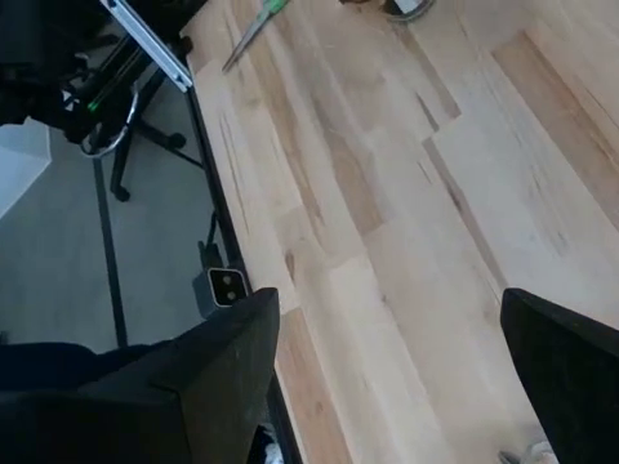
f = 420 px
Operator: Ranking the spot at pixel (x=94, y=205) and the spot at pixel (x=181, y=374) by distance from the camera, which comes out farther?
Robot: The spot at pixel (x=94, y=205)
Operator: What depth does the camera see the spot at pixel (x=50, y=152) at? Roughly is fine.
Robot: Roughly 2.7 m
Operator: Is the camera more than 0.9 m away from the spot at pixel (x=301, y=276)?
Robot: No
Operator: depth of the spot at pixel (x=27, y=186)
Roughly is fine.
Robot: Roughly 2.7 m
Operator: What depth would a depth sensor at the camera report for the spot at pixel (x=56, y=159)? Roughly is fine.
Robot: Roughly 2.6 m
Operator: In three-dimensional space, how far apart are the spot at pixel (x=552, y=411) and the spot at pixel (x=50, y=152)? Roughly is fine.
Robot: Roughly 3.1 m
